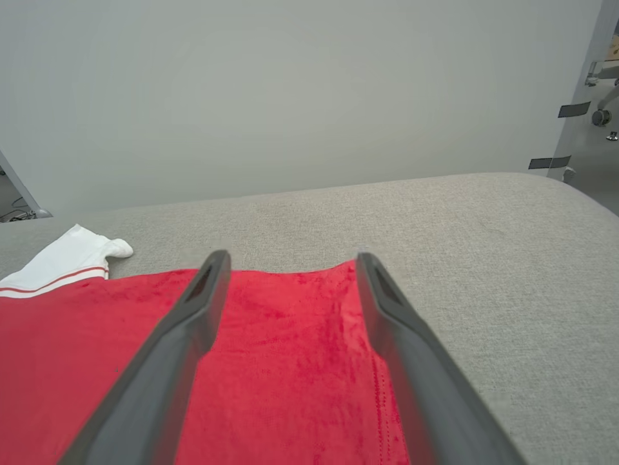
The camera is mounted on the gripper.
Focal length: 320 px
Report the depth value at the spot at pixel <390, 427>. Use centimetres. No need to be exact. 19 cm
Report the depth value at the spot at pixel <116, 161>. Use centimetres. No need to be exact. 67 cm
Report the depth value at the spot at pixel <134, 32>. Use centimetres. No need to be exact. 51 cm
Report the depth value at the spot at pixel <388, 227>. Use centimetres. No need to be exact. 36 cm
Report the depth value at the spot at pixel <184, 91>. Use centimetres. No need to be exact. 57 cm
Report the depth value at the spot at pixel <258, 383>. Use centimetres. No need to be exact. 22 cm
